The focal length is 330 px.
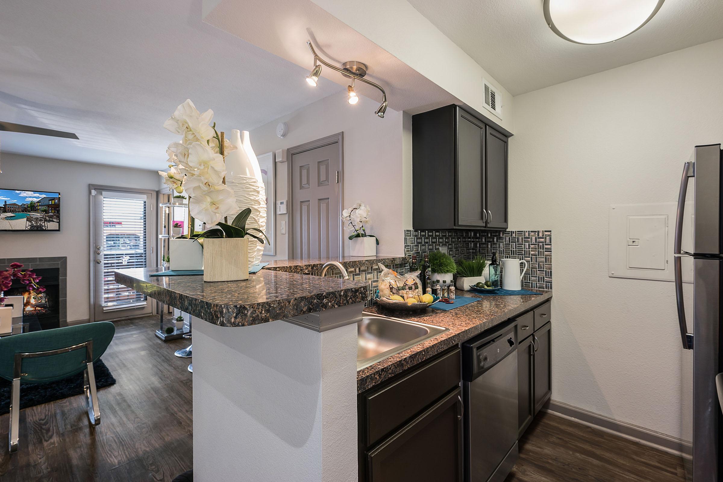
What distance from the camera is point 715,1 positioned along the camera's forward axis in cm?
160

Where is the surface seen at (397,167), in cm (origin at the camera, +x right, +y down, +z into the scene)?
(25, -51, 228)

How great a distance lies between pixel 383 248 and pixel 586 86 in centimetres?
185

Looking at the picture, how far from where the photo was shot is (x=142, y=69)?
230cm

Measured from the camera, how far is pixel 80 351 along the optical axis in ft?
7.75

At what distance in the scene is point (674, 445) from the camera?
2006 millimetres

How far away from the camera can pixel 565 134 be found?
2.42 metres

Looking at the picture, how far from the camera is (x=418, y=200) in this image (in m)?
2.29

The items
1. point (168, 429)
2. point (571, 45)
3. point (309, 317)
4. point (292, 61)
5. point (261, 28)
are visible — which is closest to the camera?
point (309, 317)

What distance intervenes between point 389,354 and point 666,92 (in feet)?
8.03

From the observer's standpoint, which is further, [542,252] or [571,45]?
[542,252]

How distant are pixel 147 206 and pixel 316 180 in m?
4.38

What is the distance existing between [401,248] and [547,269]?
3.94 feet

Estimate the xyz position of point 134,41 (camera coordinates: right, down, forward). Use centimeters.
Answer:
(-137, -121, 198)

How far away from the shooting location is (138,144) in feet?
13.4

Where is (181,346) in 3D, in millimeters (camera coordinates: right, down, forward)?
(-2262, 1323, 4125)

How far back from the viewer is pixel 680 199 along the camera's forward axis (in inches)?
56.3

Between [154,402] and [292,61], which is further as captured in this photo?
[154,402]

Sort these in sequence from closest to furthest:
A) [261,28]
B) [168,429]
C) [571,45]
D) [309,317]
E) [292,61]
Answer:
[309,317]
[261,28]
[292,61]
[571,45]
[168,429]

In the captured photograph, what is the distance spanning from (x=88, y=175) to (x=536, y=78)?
20.1 feet

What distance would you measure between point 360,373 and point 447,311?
3.12ft

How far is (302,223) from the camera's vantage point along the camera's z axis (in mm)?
3021

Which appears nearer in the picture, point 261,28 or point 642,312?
point 261,28
